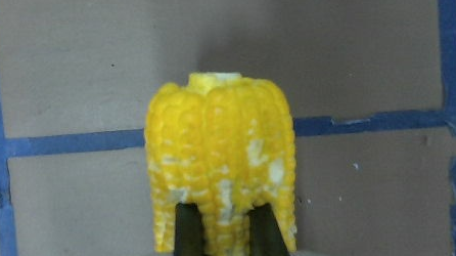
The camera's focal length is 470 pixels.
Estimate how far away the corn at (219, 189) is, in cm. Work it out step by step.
True span ≈ 4.7 cm
Endpoints: (151, 189), (292, 189)
Span in the image = 292 − 151 = 141 px
Depth = focal length × true span / span in the image = 470 × 4.7 / 141 = 15.7 cm
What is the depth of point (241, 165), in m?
0.150
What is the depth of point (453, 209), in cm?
25.6
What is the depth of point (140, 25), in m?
0.253
